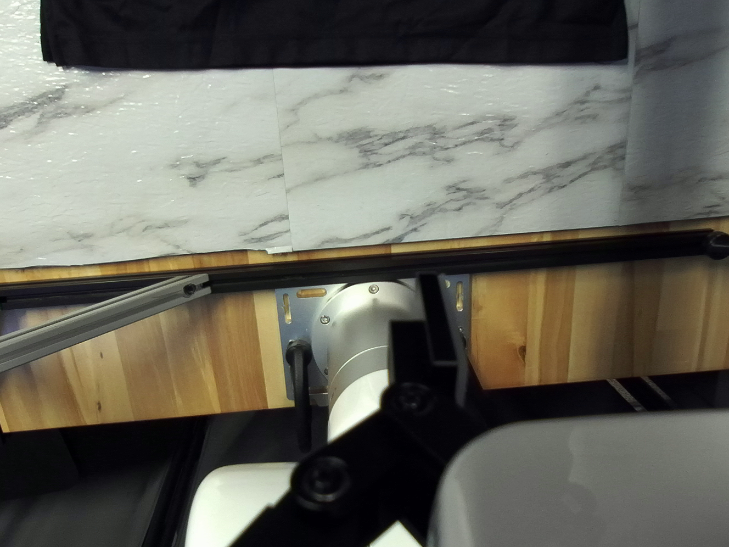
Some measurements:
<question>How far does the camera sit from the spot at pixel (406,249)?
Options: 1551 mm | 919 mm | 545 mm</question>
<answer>545 mm</answer>
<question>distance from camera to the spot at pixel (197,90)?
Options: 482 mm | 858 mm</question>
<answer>482 mm</answer>
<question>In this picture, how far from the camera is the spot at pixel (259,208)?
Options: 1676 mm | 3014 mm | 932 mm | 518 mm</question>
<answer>518 mm</answer>
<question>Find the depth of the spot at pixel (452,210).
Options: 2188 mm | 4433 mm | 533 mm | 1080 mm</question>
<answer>533 mm</answer>
